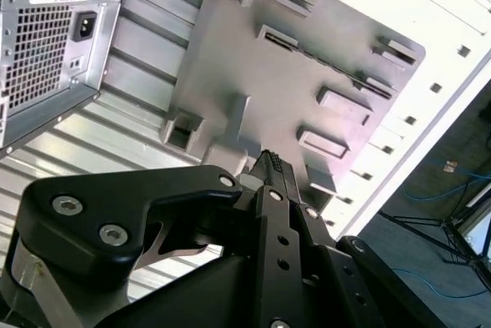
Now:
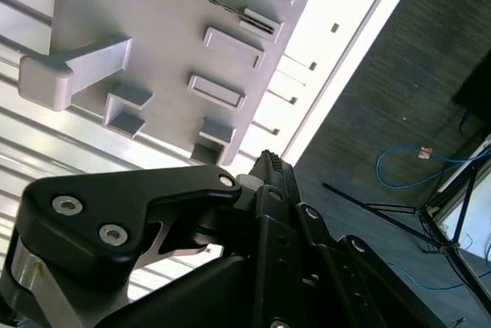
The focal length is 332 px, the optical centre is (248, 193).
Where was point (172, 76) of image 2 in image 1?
[283, 130]
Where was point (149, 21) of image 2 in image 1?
[269, 83]
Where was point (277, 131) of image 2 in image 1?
[369, 176]
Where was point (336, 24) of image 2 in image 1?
[437, 85]
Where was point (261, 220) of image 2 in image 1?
on the gripper
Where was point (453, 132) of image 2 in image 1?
[479, 146]
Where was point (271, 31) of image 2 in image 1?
[388, 96]
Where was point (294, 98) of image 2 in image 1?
[389, 148]
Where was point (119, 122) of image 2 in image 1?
hidden
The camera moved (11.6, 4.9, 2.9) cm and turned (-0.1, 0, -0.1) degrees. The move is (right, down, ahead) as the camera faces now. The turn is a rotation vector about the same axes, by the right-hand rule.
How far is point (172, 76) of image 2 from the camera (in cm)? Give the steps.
Same point in image 1: (283, 130)
Lens distortion: small
Without the rotation = (283, 130) rotated by (0.1, 0, 0.1) degrees = (283, 129)
Shift in x = 283 - 172 = 111 px
Pixels from centre = 283 - 248 = 35 px
Depth = (focal length * move right - pixels from centre * move ahead) / shift = (332 * 11.6 - 35 * 2.9) / 111 = (3851.2 - 101.5) / 111 = 3749.7 / 111 = 33.8 cm
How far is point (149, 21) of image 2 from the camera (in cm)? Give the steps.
Same point in image 1: (269, 83)
Lens distortion: small
Without the rotation = (269, 83) rotated by (0.1, 0, 0.1) degrees = (269, 82)
Shift in x = 269 - 149 = 120 px
Pixels from centre = 269 - 248 = 21 px
Depth = (focal length * move right - pixels from centre * move ahead) / shift = (332 * 11.6 - 21 * 2.9) / 120 = (3851.2 - 60.9) / 120 = 3790.3 / 120 = 31.6 cm
